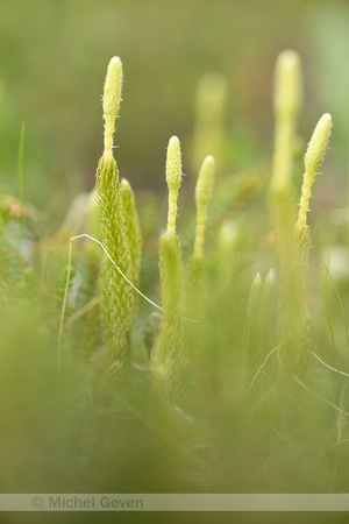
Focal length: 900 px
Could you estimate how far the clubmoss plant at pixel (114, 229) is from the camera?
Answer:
Approximately 30.0 cm.
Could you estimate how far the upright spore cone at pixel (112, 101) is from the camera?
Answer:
Approximately 29.7 cm.
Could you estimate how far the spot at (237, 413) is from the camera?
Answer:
Approximately 30.3 cm.
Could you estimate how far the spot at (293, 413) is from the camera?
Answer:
Approximately 30.7 cm.
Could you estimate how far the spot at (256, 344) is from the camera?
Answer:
Approximately 30.4 cm.
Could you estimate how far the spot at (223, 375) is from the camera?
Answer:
Approximately 32.1 cm.
